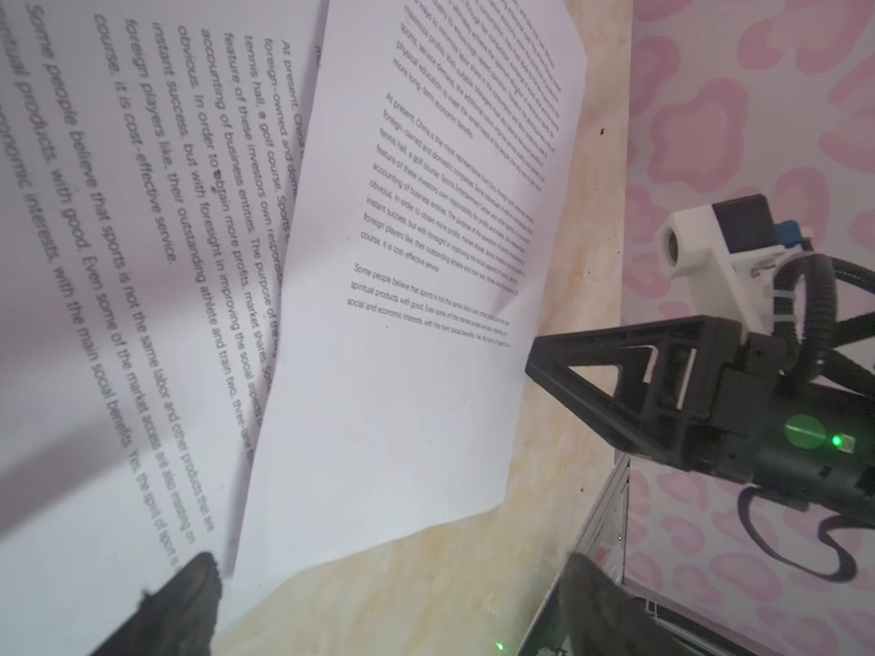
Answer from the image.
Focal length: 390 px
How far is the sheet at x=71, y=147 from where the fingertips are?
12.1 cm from the fingertips.
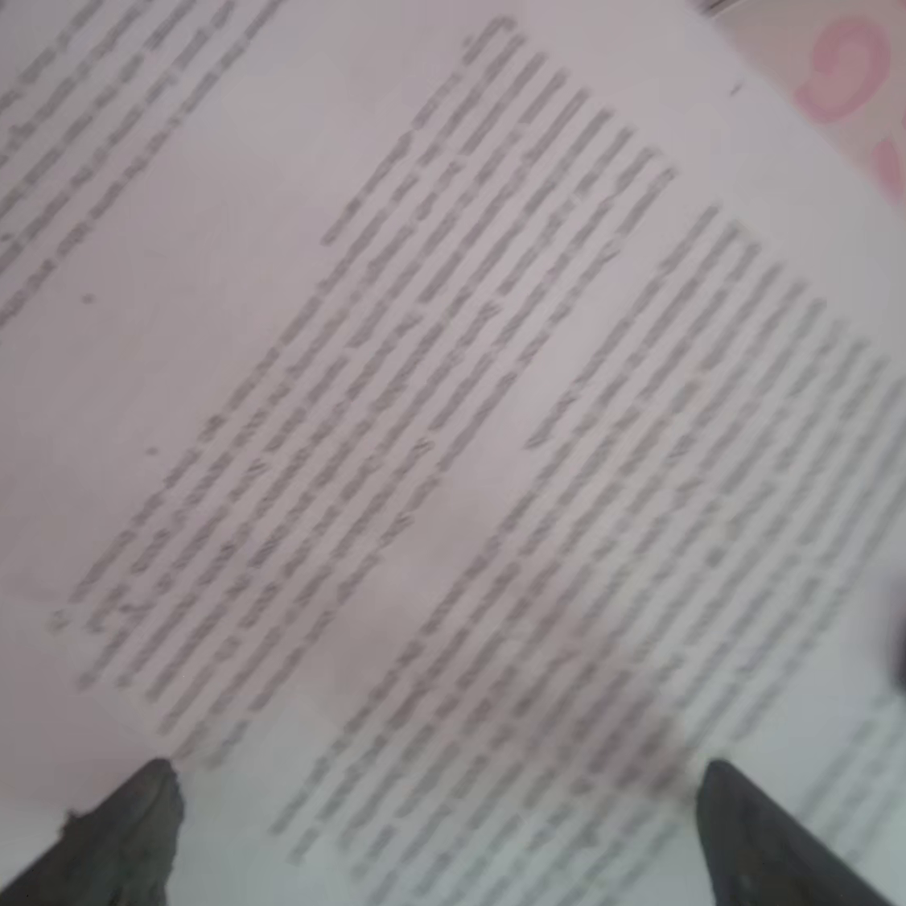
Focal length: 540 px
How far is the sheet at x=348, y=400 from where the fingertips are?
7.0 cm from the fingertips.
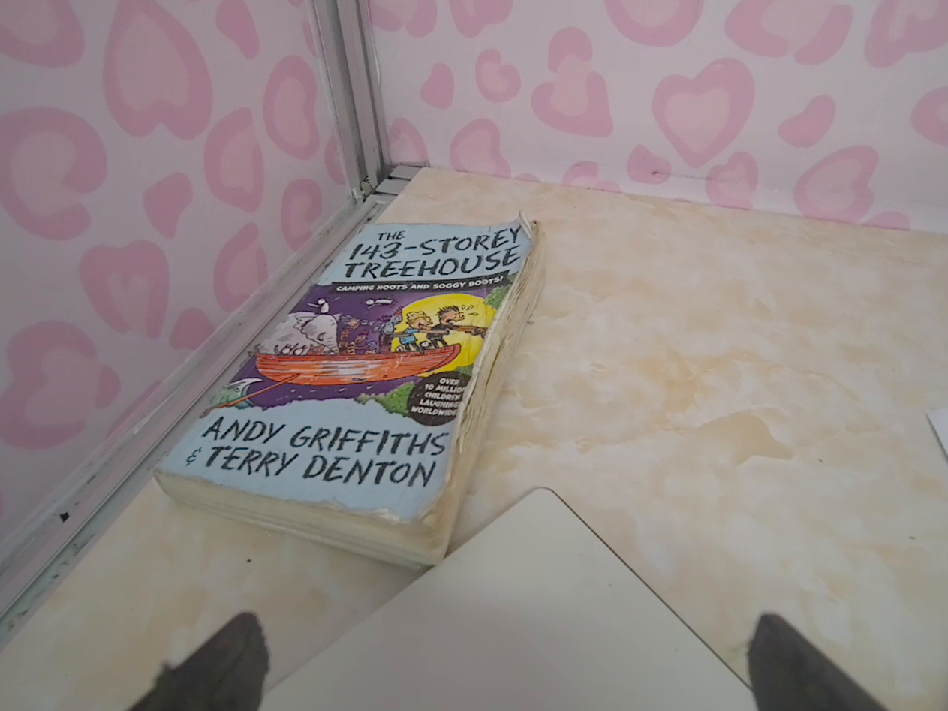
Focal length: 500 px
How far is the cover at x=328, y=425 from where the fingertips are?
14.6 cm from the fingertips.
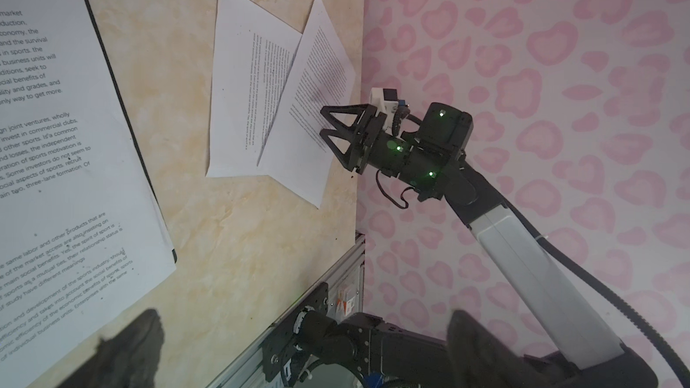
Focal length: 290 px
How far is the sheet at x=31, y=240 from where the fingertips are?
22.7 cm from the fingertips.
